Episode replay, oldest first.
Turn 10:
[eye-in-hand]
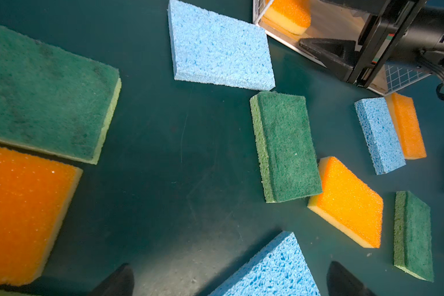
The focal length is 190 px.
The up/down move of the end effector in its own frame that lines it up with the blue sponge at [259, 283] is 89 mm down.
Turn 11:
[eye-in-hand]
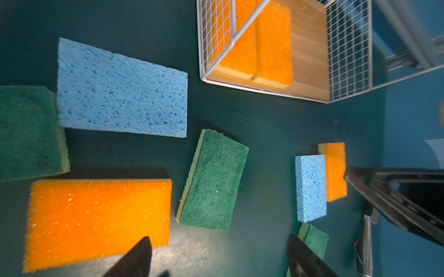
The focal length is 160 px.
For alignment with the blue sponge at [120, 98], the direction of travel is left.
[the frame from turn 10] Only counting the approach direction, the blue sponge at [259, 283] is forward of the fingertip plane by 42 mm.
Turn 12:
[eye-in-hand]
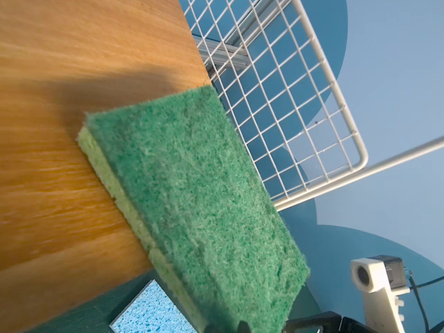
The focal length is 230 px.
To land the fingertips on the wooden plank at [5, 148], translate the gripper 77 mm to the left, 64 mm up and 17 mm forward.
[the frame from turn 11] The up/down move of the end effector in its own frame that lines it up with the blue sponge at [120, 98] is 57 mm up.
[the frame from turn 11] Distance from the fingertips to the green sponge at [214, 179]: 104 mm.
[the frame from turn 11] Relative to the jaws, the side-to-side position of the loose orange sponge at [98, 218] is 118 mm to the left.
